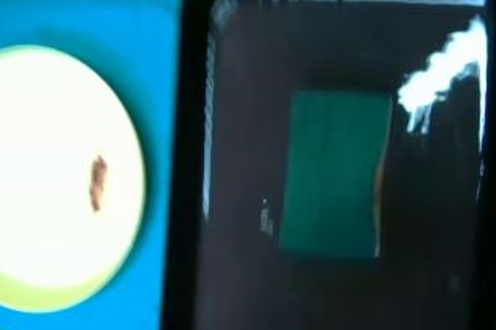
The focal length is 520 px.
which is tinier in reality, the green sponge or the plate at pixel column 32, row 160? The green sponge.
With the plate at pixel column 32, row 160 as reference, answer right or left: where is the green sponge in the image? Right.
